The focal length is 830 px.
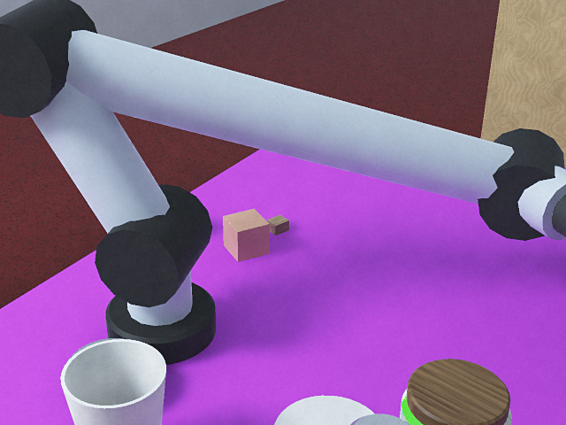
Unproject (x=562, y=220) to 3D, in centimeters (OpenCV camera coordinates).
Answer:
(27.3, 0.8, 82.0)

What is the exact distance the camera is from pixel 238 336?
0.883 meters

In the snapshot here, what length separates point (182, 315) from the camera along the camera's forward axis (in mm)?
847

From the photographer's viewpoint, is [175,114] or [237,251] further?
[237,251]

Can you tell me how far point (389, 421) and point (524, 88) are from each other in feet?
5.028

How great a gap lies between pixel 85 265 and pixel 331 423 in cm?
38.8

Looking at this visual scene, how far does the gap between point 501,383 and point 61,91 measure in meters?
0.451

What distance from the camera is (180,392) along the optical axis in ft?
2.641

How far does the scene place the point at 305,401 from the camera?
2.595ft

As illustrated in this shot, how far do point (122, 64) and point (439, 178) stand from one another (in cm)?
33.3

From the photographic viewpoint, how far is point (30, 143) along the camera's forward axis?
2.853 meters

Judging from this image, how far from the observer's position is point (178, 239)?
0.791 metres

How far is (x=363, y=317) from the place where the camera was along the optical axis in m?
0.915

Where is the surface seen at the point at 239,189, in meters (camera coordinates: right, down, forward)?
(-0.062, -0.033, 1.172)

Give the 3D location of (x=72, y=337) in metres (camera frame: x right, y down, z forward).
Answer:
(-0.224, 0.133, 0.876)

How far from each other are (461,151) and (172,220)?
11.76 inches

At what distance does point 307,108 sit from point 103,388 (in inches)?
12.62

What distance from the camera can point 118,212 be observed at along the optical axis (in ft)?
2.569

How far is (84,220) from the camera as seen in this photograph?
240.2cm
